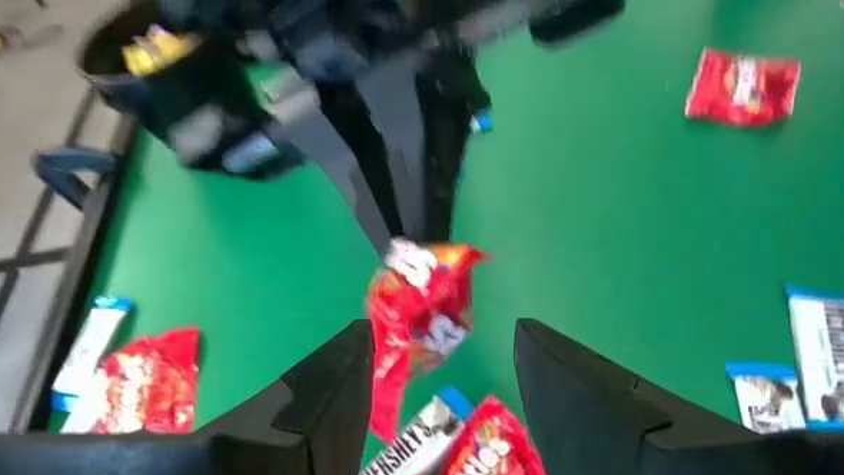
left or right from the gripper to the black bucket located at (193,105) = left
vertical error from the tool axis to the black bucket located at (193,105), wrist view (mm) = 46 up
the red packet located at (743,87) vertical alignment error from the gripper's centerline, hand camera (mm) = 61 up
side offset from the gripper to the red packet located at (743,87) (mm) = 263 to the right
distance from camera to the black bucket located at (193,105) (mm) = 428
the red packet located at (743,87) offset from the gripper tips along pointing direction (mm) = 305
